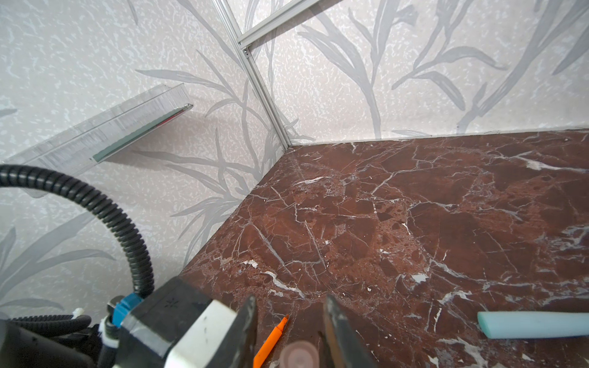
| the bare orange pen @ (274, 334) distance from lens | 34.5 cm |
| depth at the surface at (381, 206) | 45.0 cm |
| farther item, the surface at (472, 179) vs the surface at (131, 195) | The surface at (131, 195) |
| the surface at (523, 328) camera range | 22.6 cm |
| depth at the surface at (292, 134) | 87.8 cm |
| the surface at (172, 15) z distance from camera | 58.3 cm |
